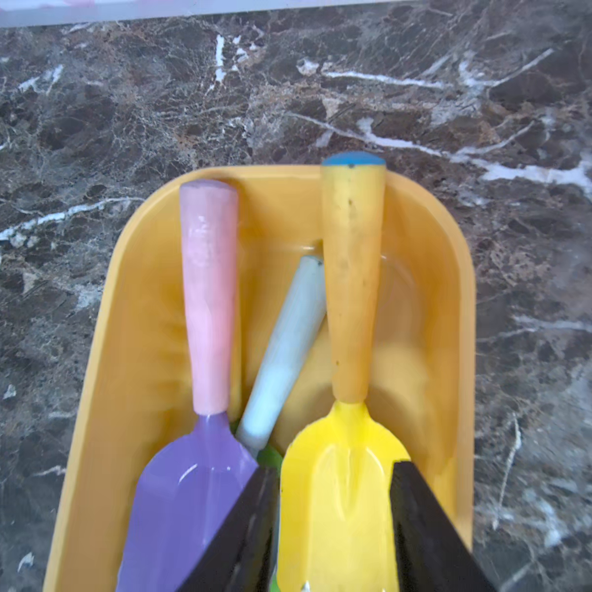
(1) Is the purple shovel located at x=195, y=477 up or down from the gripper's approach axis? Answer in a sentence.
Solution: You'd move down.
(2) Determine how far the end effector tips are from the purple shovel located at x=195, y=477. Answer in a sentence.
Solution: Distance is 93 mm.
